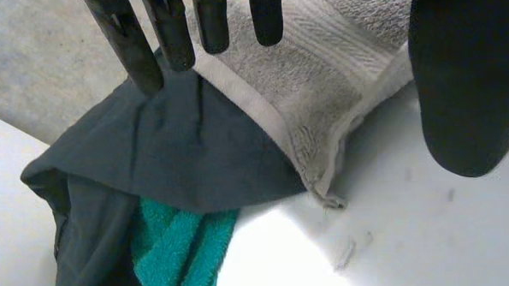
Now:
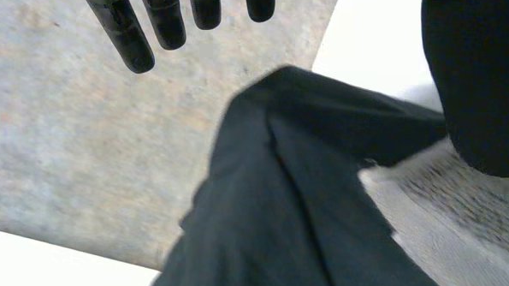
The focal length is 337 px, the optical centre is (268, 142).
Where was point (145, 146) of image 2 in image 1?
[87, 48]
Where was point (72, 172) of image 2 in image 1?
[11, 48]
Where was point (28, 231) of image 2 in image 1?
out of view
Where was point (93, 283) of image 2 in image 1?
[8, 147]
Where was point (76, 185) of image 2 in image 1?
[12, 61]
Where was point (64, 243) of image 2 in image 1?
out of view
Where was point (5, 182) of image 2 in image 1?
out of view
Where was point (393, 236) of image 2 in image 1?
[231, 93]
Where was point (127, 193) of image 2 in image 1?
[59, 82]
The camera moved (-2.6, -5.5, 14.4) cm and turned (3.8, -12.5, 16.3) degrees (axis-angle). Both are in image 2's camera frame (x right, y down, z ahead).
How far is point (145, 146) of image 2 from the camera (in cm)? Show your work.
Same point in image 1: (87, 48)
Lens distortion: small
Without the rotation = (87, 48) rotated by (-3.8, 12.5, -16.3) degrees = (160, 118)
Shift in y = 118 - 146 = -28 px
Pixels from centre = 118 - 142 = -24 px
Depth = (focal length * move down - pixels from centre * move ahead) / shift = (337 * (-5.5) - (-24) * 14.4) / (-28) = (-1853.5 - (-345.6)) / (-28) = -1507.9 / (-28) = 53.9 cm
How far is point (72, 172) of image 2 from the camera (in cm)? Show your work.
Same point in image 1: (11, 48)
Lens distortion: small
Without the rotation = (11, 48) rotated by (-3.8, 12.5, -16.3) degrees = (103, 138)
Shift in y = 138 - 172 = -34 px
Pixels from centre = 138 - 142 = -4 px
Depth = (focal length * move down - pixels from centre * move ahead) / shift = (337 * (-5.5) - (-4) * 14.4) / (-34) = (-1853.5 - (-57.6)) / (-34) = -1795.9 / (-34) = 52.8 cm
